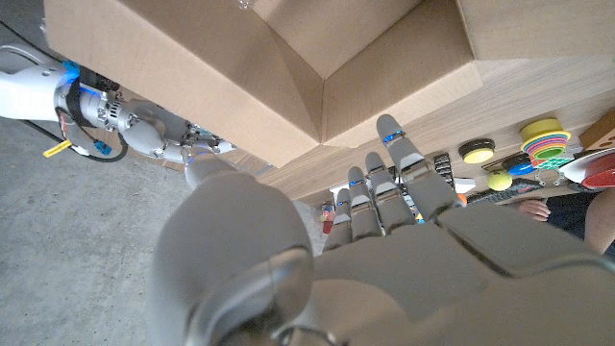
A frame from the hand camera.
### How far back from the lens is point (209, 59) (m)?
0.23 m.

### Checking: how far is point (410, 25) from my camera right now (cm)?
28 cm.

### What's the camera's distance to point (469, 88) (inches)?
11 in.

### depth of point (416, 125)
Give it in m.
0.49 m.

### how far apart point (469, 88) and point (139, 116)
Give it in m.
0.46 m.

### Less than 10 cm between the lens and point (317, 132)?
Nope.

